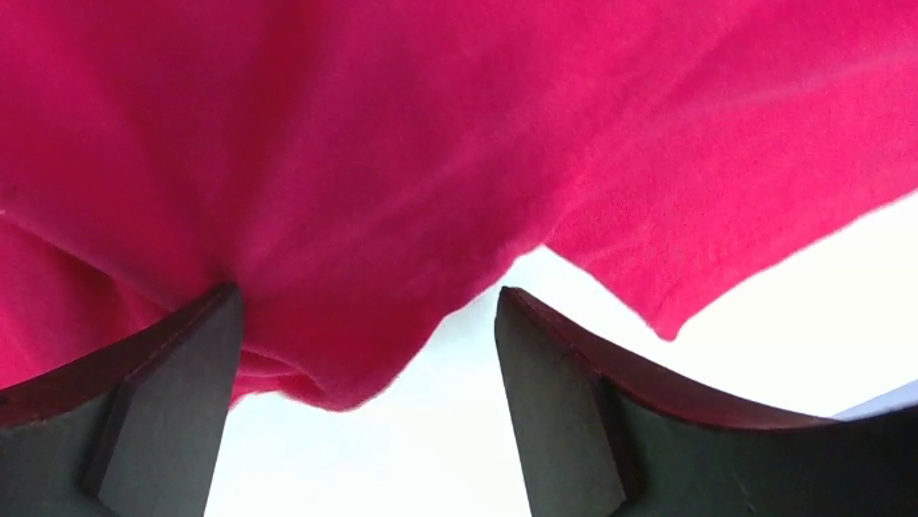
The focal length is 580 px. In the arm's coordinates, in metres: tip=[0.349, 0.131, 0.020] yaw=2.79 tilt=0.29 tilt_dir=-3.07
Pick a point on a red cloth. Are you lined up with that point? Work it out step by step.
Red cloth: pixel (300, 100)
Spot straight below the gripper: (362, 287)
Offset right in the image: about -0.010 m
Offset up in the image: about 0.054 m
Image right, in the arm's axes = (cos(yaw), sin(yaw)) = (cos(2.79), sin(2.79)) = (-0.939, 0.344)
Image up, in the arm's axes = (-sin(yaw), cos(yaw)) = (-0.344, -0.939)
Move = offset right * image right + offset up * image up = -0.010 * (-0.939, 0.344) + 0.054 * (-0.344, -0.939) = (-0.009, -0.054) m
Goal = tip + move = (0.349, 0.131) + (-0.009, -0.054) = (0.340, 0.077) m
Distance to move = sqrt((-0.009)^2 + (-0.054)^2) = 0.055 m
Lined up (within 0.02 m)? 0.055 >= 0.02, so no
